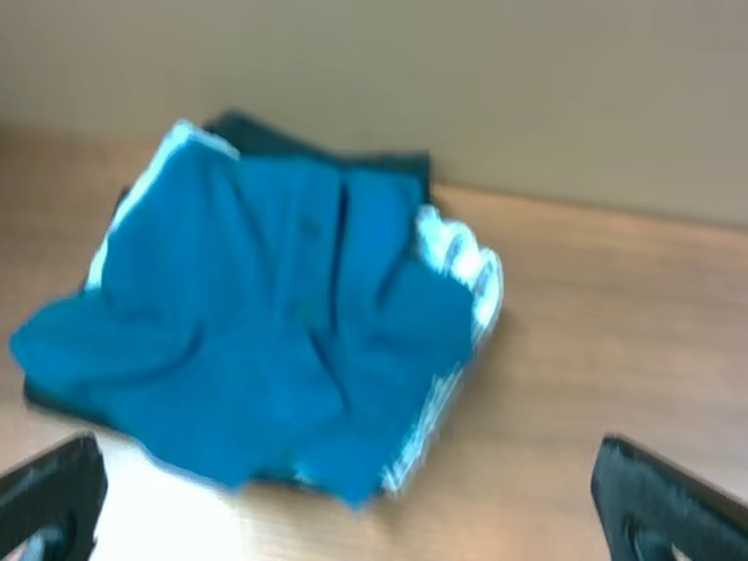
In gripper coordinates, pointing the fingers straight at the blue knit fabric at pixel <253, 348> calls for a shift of 6 centimetres to the left and 9 centimetres down.
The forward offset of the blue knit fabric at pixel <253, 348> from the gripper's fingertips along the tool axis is 17 centimetres.
